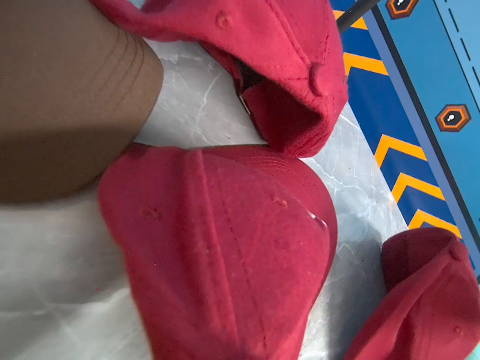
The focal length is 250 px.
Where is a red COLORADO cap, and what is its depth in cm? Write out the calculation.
Position in the image: (420, 334)
Opposite edges: (372, 315), (471, 351)
Span in the image = √((471 − 372)² + (351 − 315)²) = 105 px
Real span ≈ 9.2 cm
Depth = focal length × real span ÷ span in the image = 250 × 9.2 ÷ 105 = 21.9 cm
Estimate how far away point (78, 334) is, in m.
0.13
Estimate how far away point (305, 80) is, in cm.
13.6
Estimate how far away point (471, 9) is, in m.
0.36
